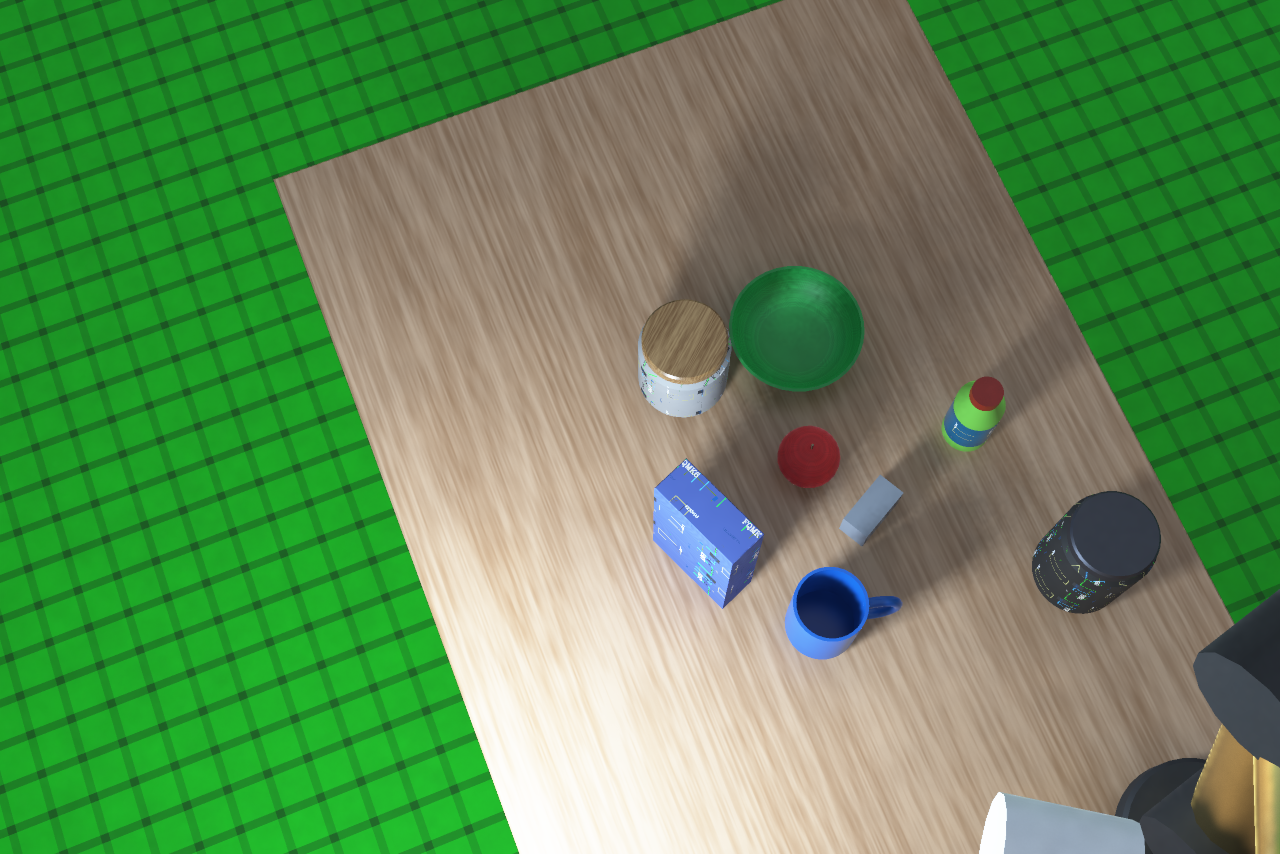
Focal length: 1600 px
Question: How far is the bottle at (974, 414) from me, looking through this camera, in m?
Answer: 1.51 meters

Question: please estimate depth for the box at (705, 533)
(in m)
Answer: 1.38 meters

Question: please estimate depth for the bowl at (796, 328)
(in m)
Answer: 1.63 meters

